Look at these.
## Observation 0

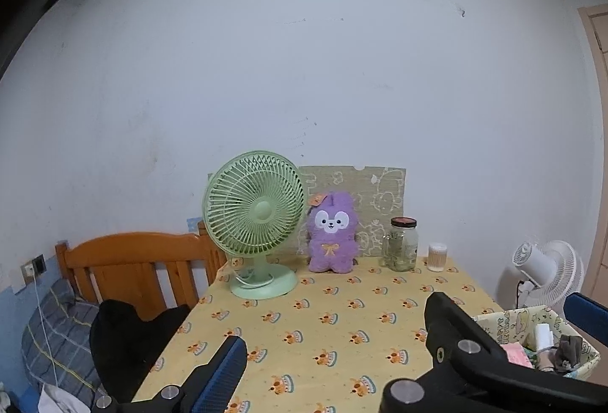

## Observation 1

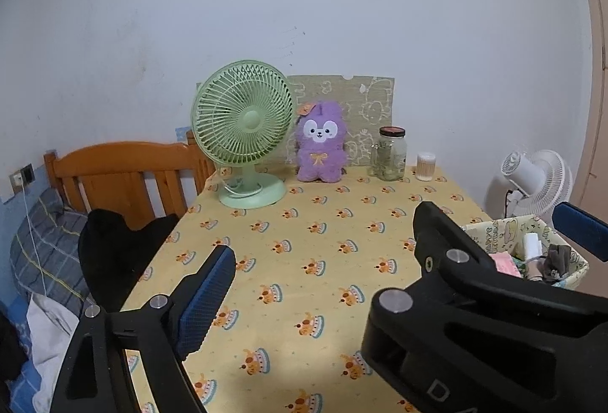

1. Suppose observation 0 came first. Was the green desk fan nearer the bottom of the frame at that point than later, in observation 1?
yes
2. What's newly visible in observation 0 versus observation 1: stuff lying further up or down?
up
